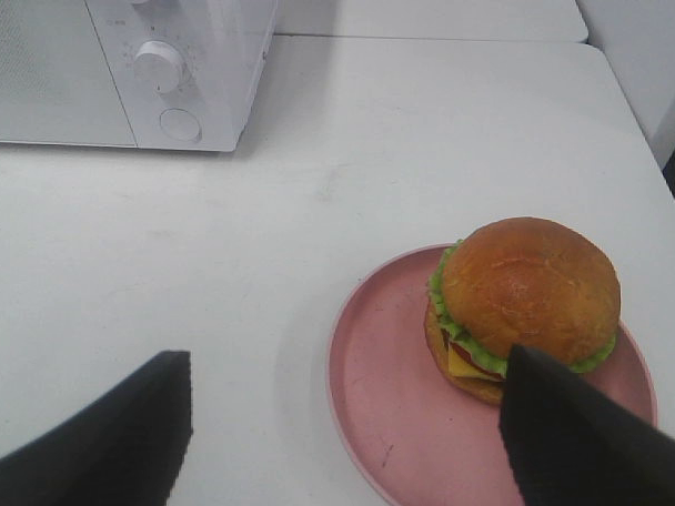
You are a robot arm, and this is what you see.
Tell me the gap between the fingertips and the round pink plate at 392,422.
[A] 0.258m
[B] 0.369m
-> [A]
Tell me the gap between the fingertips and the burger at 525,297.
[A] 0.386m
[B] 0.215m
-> [B]
